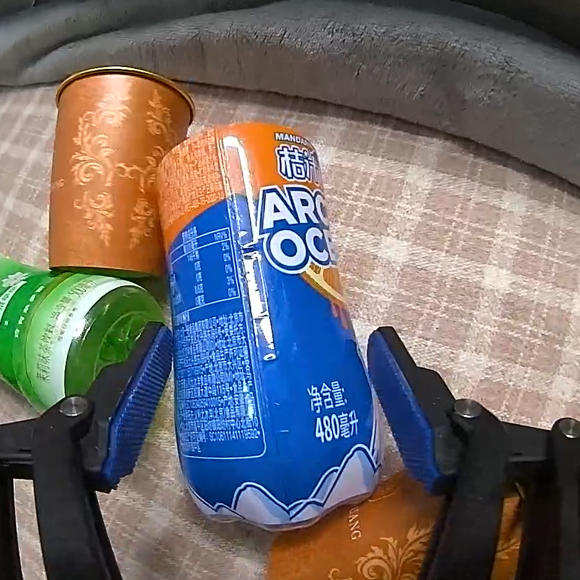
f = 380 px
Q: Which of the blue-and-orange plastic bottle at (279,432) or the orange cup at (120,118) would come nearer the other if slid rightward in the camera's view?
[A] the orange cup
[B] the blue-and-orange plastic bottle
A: [A]
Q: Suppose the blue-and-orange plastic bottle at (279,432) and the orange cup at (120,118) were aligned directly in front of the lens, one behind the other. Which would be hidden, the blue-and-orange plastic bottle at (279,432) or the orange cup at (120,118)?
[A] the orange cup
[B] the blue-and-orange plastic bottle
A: [A]
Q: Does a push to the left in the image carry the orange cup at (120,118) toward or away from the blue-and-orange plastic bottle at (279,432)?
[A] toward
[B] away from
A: [B]
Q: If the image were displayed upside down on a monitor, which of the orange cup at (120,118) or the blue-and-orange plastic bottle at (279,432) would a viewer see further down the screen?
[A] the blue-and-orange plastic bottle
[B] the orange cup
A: [B]
